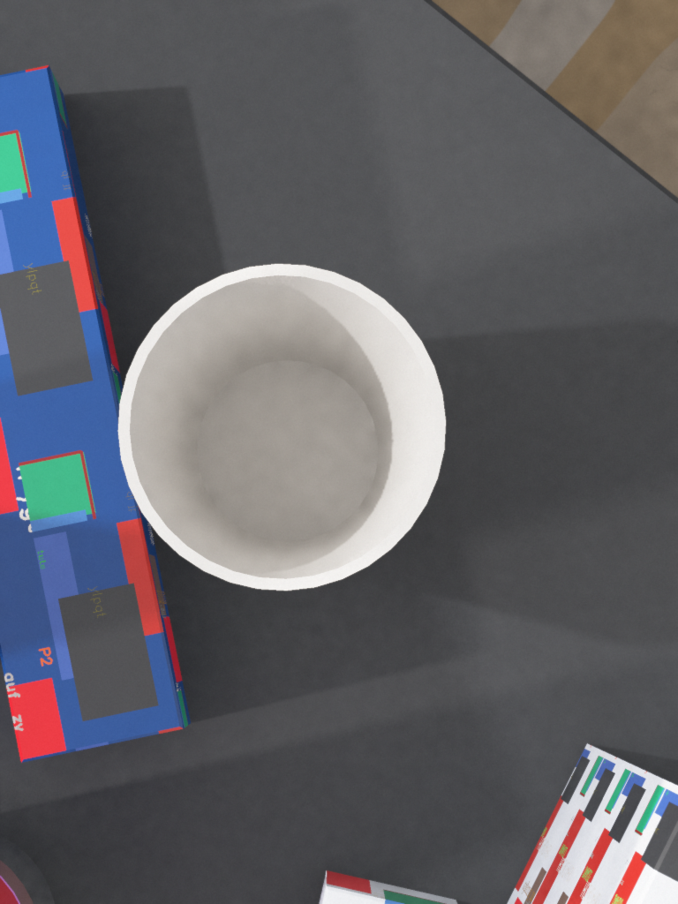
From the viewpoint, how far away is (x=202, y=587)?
2.354 feet

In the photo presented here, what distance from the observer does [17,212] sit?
68.6cm

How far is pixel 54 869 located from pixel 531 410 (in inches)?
7.76

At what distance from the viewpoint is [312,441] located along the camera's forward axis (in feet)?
2.351

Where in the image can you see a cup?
(282, 426)

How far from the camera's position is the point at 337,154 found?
727 mm

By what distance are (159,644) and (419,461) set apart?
0.312 feet

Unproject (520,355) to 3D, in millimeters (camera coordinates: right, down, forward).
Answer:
(55, -29, 723)

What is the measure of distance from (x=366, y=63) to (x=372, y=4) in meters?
0.018

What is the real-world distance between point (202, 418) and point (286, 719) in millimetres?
93

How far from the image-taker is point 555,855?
661 millimetres

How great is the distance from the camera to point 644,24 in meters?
1.343

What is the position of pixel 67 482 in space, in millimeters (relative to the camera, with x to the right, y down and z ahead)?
(-77, 9, 680)

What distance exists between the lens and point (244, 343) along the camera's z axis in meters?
0.690

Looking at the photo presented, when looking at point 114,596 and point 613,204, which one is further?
point 613,204

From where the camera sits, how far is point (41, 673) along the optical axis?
2.220ft
